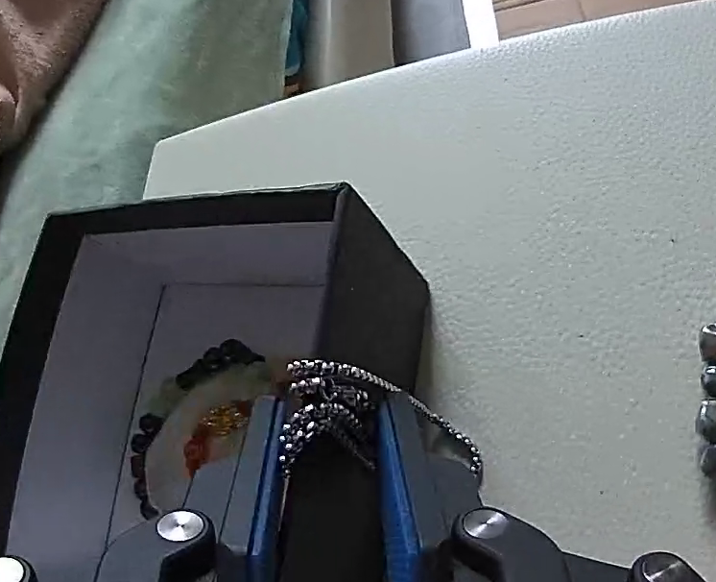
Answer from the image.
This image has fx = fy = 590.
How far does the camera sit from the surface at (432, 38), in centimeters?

Estimated at 80.9 centimeters.

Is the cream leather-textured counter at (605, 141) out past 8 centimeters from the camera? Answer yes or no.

yes

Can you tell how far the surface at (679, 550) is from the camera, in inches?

The depth is 4.6 inches.

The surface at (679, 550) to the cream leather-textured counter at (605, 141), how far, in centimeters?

They're about 11.6 centimeters apart.

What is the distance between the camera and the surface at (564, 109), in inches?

The camera is 6.8 inches from the surface at (564, 109).

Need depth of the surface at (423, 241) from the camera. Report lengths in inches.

About 7.0 inches.

